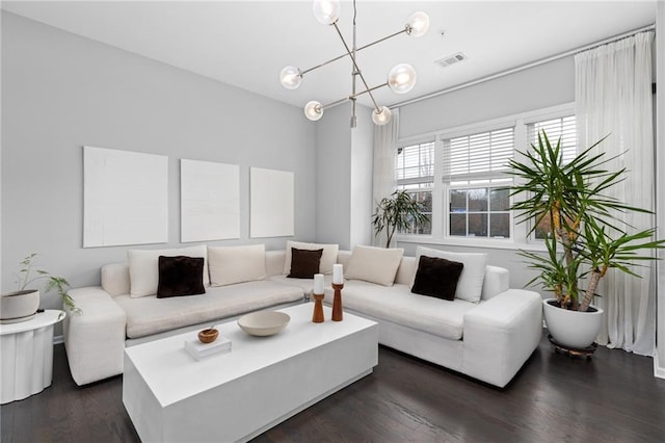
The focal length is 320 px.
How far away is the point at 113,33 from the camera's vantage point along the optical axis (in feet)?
9.78

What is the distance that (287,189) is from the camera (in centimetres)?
475

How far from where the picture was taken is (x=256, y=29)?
2916 millimetres

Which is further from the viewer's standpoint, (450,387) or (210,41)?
(210,41)

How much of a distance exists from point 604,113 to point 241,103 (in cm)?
399

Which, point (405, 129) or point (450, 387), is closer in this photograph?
point (450, 387)

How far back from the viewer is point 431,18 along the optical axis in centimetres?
274

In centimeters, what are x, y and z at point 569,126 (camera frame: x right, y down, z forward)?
(250, -100, 336)

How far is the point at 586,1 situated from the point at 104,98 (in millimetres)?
4341

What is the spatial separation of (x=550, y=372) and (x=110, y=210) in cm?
414

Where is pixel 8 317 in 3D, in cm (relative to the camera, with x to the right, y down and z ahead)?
(-212, 63, 210)

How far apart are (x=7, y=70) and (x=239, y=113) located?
84.7 inches

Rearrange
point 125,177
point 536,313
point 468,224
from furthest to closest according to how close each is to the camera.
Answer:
point 468,224
point 125,177
point 536,313

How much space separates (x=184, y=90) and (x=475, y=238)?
13.0 feet

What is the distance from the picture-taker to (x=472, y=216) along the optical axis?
13.7ft

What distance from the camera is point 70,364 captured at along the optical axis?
222cm

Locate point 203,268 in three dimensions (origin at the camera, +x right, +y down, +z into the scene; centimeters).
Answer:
(-135, 49, 333)

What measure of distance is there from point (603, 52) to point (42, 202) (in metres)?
5.33

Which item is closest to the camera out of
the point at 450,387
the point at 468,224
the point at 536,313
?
the point at 450,387

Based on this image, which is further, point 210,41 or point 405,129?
point 405,129

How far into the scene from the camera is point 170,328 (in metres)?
2.61

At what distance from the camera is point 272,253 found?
424 cm

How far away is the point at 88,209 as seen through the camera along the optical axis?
10.0 ft
